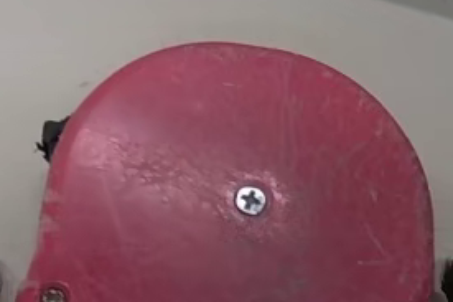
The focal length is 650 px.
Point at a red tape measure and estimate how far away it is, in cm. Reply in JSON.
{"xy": [239, 235], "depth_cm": 8.4}
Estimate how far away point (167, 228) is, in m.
0.085
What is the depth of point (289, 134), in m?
0.089
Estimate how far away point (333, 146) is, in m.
0.089
